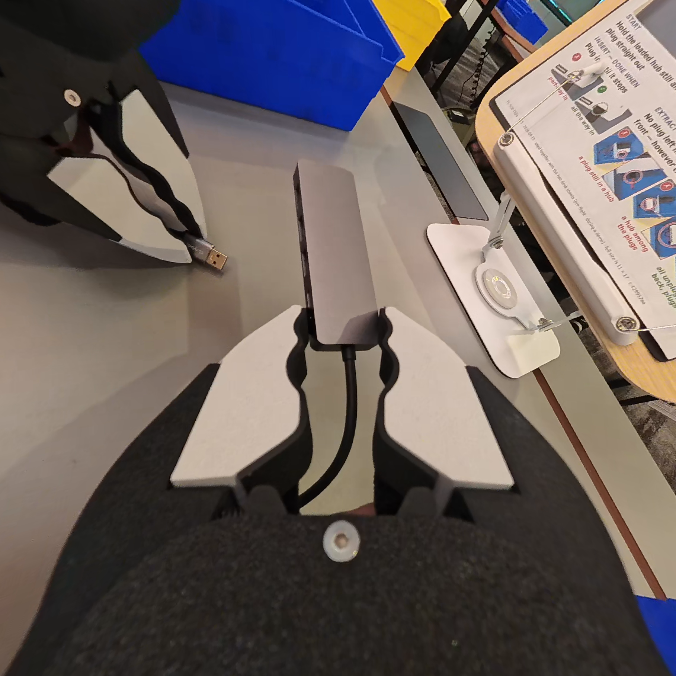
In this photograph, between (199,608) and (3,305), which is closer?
(199,608)

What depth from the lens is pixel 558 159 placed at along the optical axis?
0.264 m

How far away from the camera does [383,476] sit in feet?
0.250

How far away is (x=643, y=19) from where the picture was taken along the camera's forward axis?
24.0cm

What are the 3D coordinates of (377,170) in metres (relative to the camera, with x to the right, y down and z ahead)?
(0.054, -0.229, 0.405)

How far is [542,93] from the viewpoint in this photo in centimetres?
27.4

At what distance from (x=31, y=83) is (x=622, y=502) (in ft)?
1.939

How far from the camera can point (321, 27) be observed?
0.280 meters

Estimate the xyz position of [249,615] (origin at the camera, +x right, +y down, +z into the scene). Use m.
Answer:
(-0.012, 0.038, 0.042)

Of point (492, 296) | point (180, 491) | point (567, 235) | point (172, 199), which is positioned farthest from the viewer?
point (492, 296)

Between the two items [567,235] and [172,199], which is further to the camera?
[567,235]

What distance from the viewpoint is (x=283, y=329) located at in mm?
109

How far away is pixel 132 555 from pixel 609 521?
46.1 cm

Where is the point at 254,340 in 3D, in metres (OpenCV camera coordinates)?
(-0.029, 0.001, 0.104)

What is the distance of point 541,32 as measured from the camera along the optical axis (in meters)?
2.104

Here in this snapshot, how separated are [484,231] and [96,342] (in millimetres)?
502

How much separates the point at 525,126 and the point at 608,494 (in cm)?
41.2

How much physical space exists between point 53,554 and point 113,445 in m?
0.048

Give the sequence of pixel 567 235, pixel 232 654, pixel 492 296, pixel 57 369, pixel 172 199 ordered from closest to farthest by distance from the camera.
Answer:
pixel 232 654 → pixel 57 369 → pixel 172 199 → pixel 567 235 → pixel 492 296

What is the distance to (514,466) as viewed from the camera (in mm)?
64

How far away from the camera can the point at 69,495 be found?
152mm

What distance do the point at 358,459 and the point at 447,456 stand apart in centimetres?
17.2

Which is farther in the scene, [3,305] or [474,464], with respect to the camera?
[3,305]
